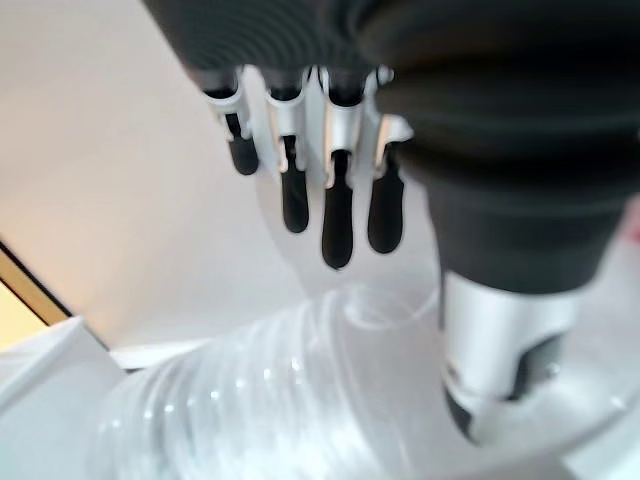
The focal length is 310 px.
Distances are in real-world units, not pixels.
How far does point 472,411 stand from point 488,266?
4.2 centimetres

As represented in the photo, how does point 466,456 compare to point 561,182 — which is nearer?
point 561,182

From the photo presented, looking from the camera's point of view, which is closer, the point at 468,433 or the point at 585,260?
the point at 585,260

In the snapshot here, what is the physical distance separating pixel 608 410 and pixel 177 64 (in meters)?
0.30

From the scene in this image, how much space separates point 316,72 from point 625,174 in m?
0.16

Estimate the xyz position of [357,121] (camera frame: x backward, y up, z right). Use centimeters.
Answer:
(-14.8, 6.4, 1.4)

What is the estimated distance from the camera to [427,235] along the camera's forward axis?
0.21m

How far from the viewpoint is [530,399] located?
7.7cm

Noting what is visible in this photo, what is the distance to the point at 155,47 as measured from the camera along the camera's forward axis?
0.18 m

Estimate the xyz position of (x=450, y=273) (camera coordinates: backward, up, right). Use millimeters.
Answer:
(-68, -3, 27)

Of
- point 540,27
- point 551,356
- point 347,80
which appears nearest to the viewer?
point 540,27

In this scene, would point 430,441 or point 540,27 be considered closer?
point 540,27

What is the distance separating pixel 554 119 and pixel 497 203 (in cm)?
1.4

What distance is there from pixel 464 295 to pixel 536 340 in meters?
0.02

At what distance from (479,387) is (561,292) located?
1.19 inches

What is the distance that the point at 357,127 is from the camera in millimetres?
152

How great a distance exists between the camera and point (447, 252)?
0.07m

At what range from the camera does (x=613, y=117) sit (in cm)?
4.2

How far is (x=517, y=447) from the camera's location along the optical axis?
0.15m

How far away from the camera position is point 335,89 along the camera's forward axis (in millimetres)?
135

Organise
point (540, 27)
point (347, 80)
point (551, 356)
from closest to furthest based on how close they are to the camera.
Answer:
1. point (540, 27)
2. point (551, 356)
3. point (347, 80)

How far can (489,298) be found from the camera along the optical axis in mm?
64

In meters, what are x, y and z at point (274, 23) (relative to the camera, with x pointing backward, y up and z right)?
(-0.062, 0.046, -0.010)
